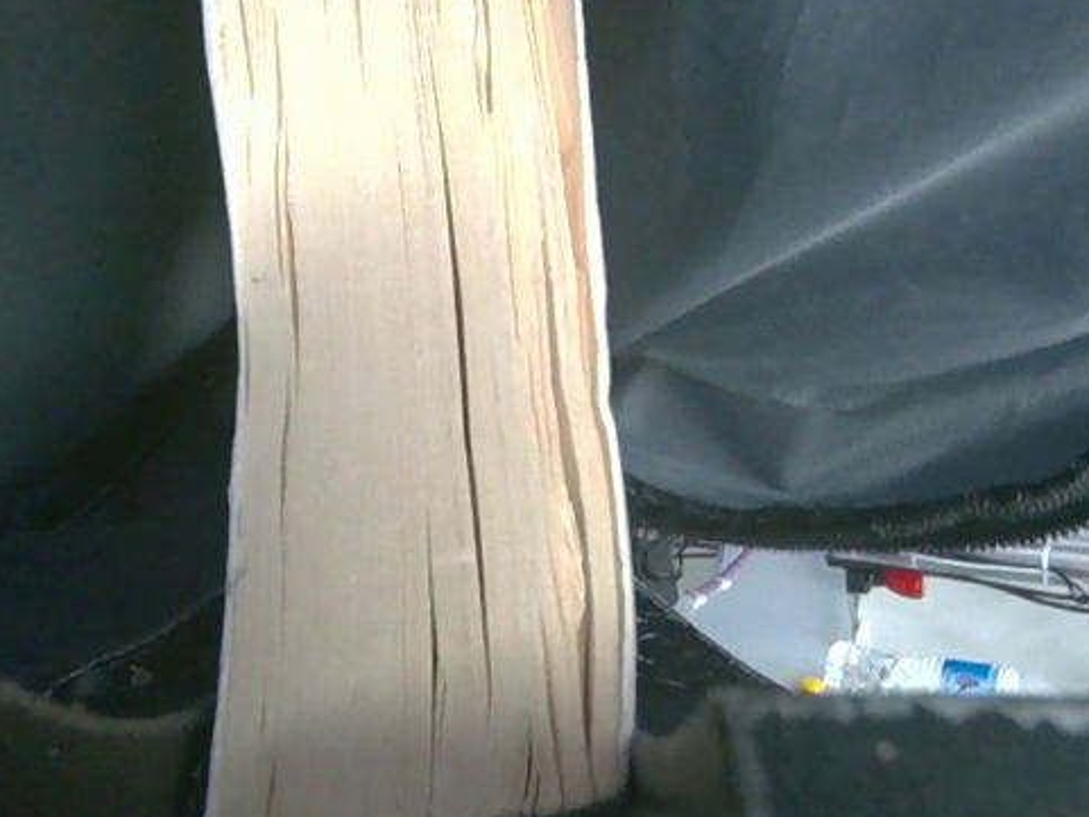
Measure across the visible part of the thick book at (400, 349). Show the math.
Physical size ≈ 3.1 cm
Opposite edges: (241, 350), (605, 348)
Apparent size = √((605 - 241)² + (350 - 348)²) = 364 px
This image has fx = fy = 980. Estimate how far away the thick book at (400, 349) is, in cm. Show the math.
Distance = focal length · physical size / apparent size = 980 · 3.1 / 364 = 8.3 cm
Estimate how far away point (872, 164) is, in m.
0.14
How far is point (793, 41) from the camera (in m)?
0.14
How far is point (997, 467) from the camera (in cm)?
18.4
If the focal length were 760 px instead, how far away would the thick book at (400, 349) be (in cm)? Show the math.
Distance = focal length · physical size / apparent size = 760 · 3.1 / 364 = 6.5 cm
